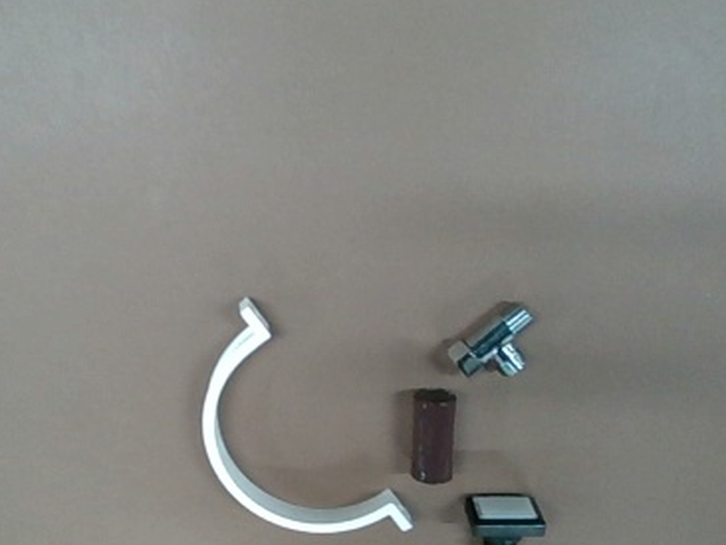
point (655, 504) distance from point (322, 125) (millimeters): 365
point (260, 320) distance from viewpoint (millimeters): 509
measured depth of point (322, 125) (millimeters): 504
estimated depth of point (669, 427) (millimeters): 564
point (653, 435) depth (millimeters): 565
